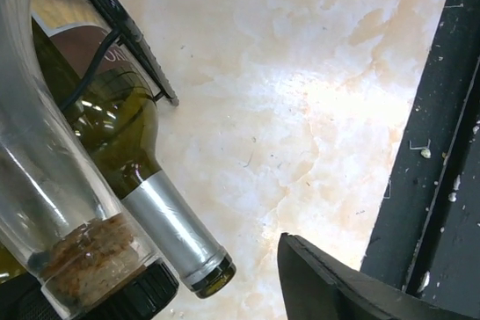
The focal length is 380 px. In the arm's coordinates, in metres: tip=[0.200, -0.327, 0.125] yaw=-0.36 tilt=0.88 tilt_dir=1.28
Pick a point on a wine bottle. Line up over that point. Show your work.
Wine bottle: pixel (111, 116)
Going straight down, the gripper lands at: (190, 245)
Error right in the picture ≈ -0.042 m
Error up in the picture ≈ 0.059 m
Picture right, in the arm's axes = (cos(yaw), sin(yaw)) = (cos(-0.36), sin(-0.36)) = (0.936, -0.352)
Picture up, in the arm's axes = (-sin(yaw), cos(yaw)) = (0.352, 0.936)
Move = error right · picture right + error up · picture up = -0.042 · (0.936, -0.352) + 0.059 · (0.352, 0.936) = (-0.019, 0.070) m
Target = tip + move = (0.200, -0.327) + (-0.019, 0.070) = (0.181, -0.257) m
Length of the move = √((-0.019)² + 0.070²) = 0.073 m
Lined up to begin with (within 0.02 m)? 0.073 ≥ 0.02, so no
